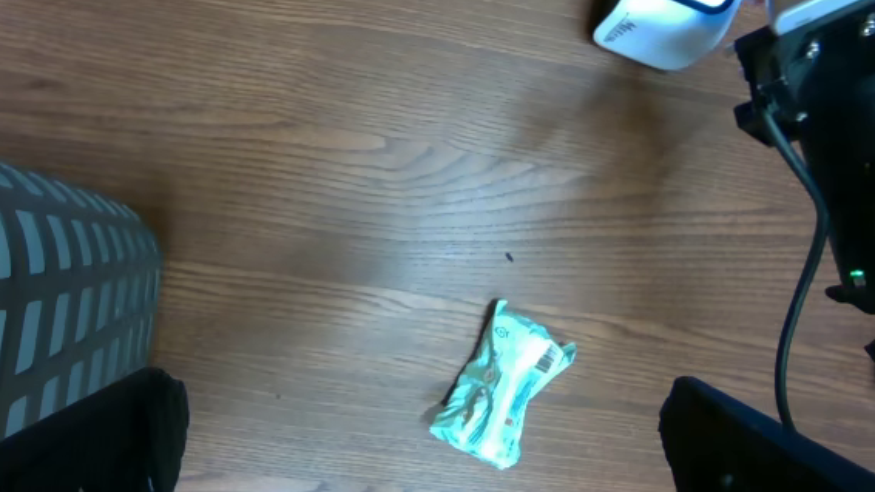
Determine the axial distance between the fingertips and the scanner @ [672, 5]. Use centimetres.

Roughly 33.8 centimetres.

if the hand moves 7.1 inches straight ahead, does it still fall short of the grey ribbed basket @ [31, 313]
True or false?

False

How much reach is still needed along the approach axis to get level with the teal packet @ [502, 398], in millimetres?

Something like 219 millimetres.

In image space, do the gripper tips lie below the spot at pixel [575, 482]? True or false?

False.

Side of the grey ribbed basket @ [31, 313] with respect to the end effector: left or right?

Looks like left.

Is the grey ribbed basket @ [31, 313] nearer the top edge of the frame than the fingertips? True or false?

True.

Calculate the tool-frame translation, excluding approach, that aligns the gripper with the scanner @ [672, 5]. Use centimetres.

Go 18.9 centimetres right and 5.4 centimetres up.

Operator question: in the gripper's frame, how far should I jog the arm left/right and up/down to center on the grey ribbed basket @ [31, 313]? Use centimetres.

Go 14.4 centimetres left and 4.0 centimetres down.

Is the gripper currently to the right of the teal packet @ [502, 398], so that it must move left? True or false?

False

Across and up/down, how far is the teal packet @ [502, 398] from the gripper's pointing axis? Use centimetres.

You'd move 6.4 centimetres right and 22.3 centimetres down.

